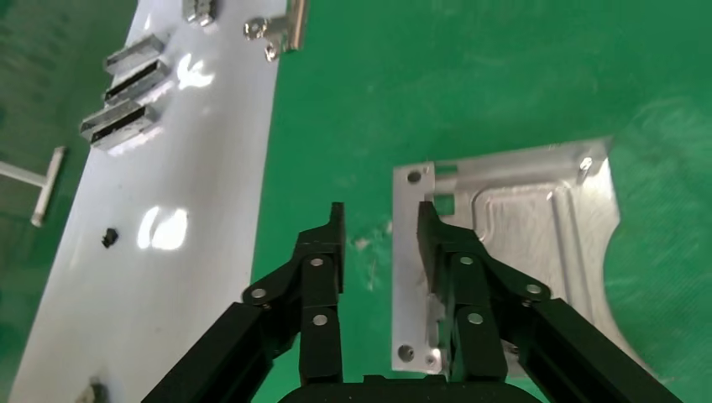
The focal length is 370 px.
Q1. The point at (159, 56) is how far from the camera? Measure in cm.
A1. 58.7 centimetres

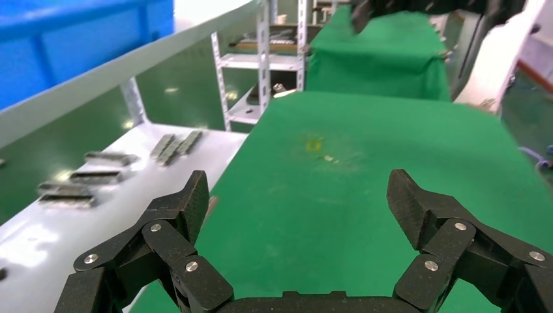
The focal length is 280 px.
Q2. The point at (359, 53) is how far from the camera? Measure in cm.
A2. 121.7 centimetres

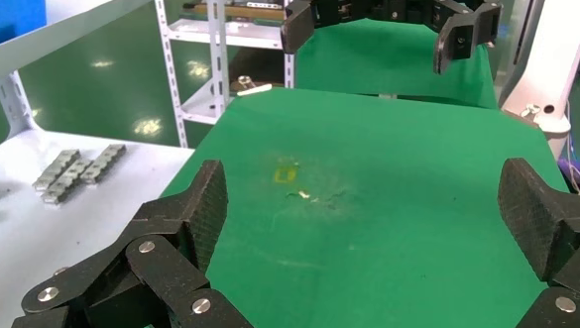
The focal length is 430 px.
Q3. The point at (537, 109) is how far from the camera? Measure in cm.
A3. 164.5 centimetres

